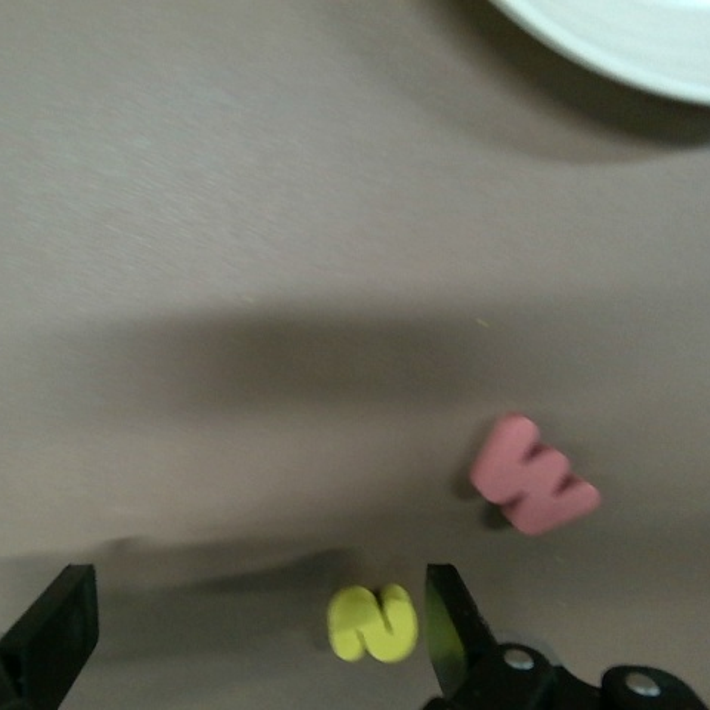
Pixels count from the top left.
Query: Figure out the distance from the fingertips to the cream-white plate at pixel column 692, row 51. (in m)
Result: 0.179m
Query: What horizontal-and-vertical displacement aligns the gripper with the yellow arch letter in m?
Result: 0.034m to the right and 0.016m down
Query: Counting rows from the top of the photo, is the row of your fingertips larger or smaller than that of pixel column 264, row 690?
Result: smaller
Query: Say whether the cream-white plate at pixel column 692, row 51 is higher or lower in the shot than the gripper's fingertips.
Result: higher
